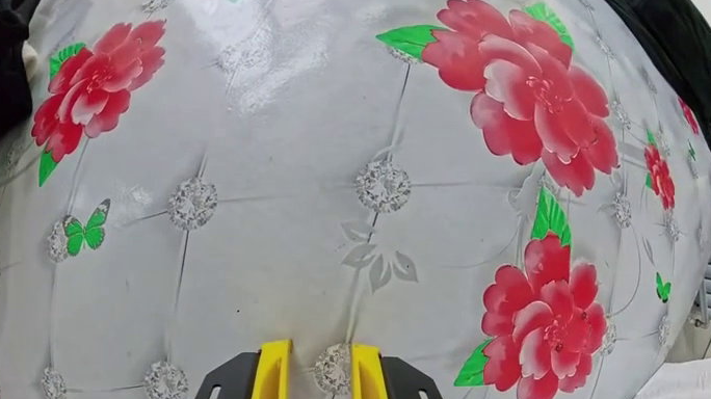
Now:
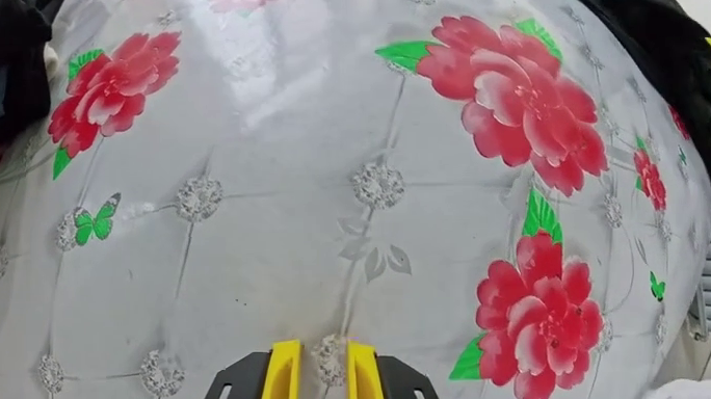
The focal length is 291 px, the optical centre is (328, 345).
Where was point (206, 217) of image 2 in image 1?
[202, 224]
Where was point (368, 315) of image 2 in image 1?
[373, 324]
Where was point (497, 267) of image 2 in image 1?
[504, 272]
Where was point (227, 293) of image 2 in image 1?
[227, 304]
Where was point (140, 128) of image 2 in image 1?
[127, 126]
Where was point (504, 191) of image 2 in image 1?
[514, 191]
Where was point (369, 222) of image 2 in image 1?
[374, 227]
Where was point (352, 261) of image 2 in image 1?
[357, 269]
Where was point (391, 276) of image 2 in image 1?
[397, 285]
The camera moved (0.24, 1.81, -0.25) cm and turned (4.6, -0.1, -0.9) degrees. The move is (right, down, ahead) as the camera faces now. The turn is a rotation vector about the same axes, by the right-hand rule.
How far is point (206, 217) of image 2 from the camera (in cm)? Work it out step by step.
Match in image 1: (202, 224)
Lens distortion: too large to triangulate
Depth ≈ 15.1 cm
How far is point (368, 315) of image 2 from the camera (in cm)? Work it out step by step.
Match in image 1: (373, 324)
Lens distortion: small
Without the rotation = (373, 324) rotated by (-4.6, 0.1, 0.9) degrees = (374, 348)
Shift in y = 348 − 315 = 33 px
Pixels from centre = 348 − 345 = 3 px
Depth = (focal length × move down − pixels from centre × move ahead) ÷ shift = (291 × 1.81 − 3 × (-0.25)) ÷ 33 = (526.71 − (-0.75)) ÷ 33 = 527.46 ÷ 33 = 16.0 cm
